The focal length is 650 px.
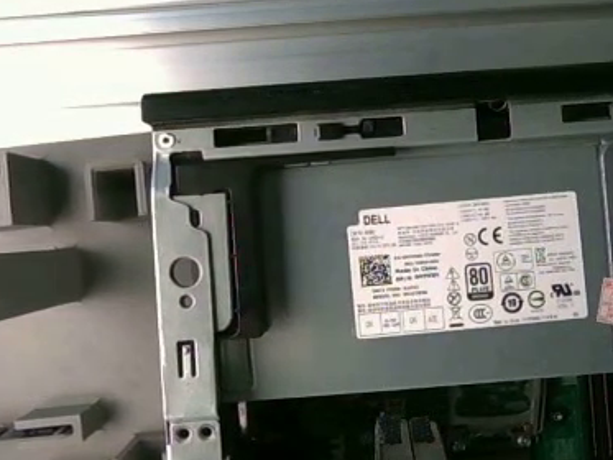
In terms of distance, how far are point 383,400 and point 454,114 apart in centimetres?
20.0

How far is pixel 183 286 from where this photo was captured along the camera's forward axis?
0.681ft

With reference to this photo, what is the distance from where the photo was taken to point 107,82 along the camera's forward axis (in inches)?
15.19

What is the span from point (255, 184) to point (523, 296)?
96 millimetres

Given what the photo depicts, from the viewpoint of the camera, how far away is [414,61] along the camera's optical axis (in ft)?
1.218

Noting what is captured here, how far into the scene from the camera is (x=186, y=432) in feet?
0.679

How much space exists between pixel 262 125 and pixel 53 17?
24.1 cm

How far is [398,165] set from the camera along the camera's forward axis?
0.215 metres

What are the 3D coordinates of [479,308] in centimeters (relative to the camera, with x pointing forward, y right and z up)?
(21.4, 5.8, -2.6)

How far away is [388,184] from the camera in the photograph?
21.5 centimetres

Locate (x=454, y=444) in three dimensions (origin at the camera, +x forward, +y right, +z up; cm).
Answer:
(35.1, 8.0, -11.6)

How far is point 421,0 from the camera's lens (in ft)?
1.215

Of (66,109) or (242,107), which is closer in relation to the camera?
(242,107)

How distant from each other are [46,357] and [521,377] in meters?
0.278

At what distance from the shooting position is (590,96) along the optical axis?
20.0cm

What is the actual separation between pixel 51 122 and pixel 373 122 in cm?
25.1

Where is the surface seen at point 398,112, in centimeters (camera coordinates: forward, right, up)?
(20.5, 3.0, 3.8)

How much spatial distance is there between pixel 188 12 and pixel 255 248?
0.222 meters

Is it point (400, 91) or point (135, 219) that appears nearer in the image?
point (400, 91)

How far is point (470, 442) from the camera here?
350 millimetres

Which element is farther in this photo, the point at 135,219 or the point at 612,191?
the point at 135,219
